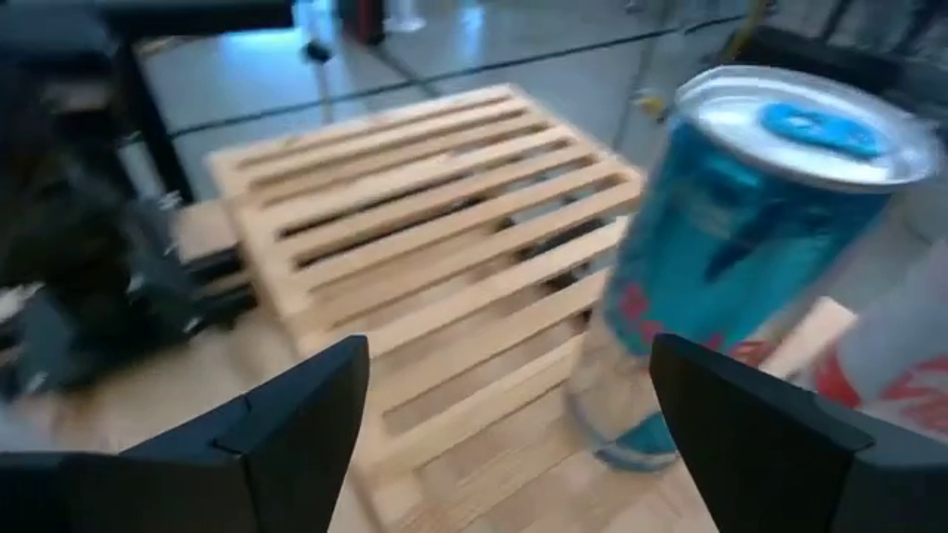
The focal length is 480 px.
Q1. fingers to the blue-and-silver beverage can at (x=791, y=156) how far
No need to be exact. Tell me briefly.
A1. I'd put it at 7 cm.

